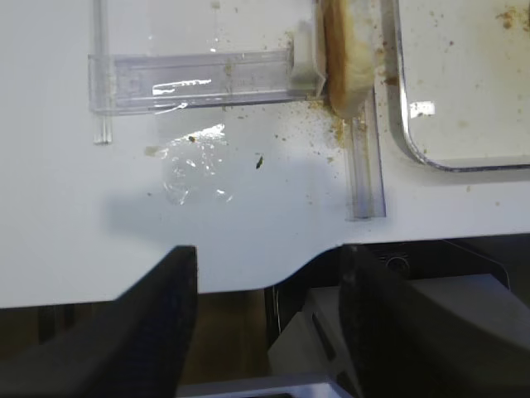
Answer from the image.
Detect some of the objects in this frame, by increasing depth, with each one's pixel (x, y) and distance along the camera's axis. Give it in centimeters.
1. bread slice: [348, 26]; 19.3 cm
2. clear plastic holder: [361, 134]; 27.2 cm
3. clear plastic holder: [120, 84]; 27.4 cm
4. clear plastic holder: [98, 78]; 27.4 cm

